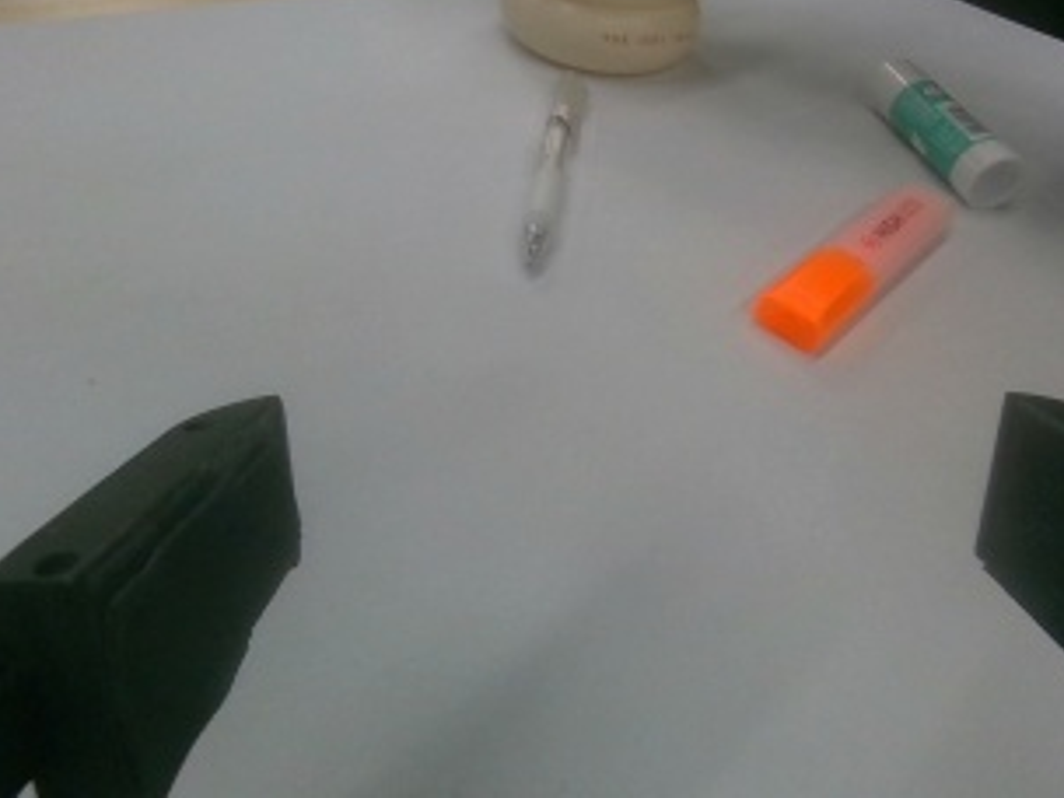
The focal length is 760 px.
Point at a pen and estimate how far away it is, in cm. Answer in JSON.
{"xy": [565, 113], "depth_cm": 33.0}
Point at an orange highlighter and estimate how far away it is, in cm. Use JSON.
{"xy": [859, 264], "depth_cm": 25.4}
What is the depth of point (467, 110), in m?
0.323
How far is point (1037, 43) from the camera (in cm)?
50.2
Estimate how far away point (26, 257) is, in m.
0.221
